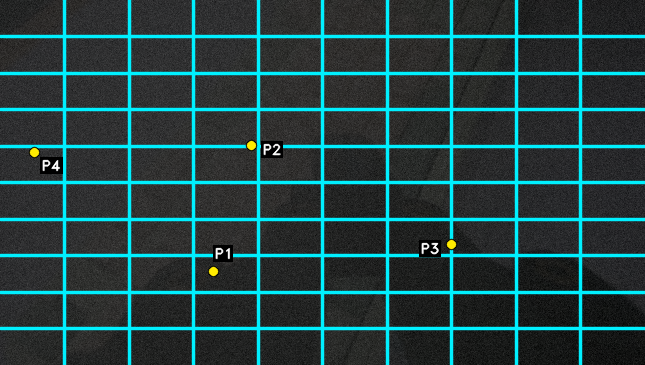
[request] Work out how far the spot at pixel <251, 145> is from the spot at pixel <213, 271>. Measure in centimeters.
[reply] 10.5cm.
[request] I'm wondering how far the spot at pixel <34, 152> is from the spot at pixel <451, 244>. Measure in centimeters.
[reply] 28.8cm.
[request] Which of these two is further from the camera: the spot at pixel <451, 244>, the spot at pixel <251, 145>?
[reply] The spot at pixel <251, 145>.
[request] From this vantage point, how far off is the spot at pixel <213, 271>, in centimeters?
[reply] 6.4cm.
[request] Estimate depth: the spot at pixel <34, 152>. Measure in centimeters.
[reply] 23.4cm.
